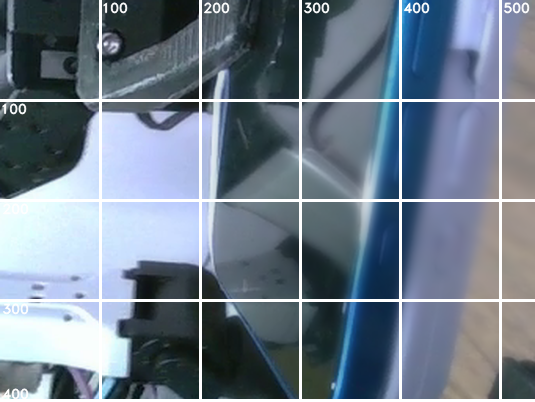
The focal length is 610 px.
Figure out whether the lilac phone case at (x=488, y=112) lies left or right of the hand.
right
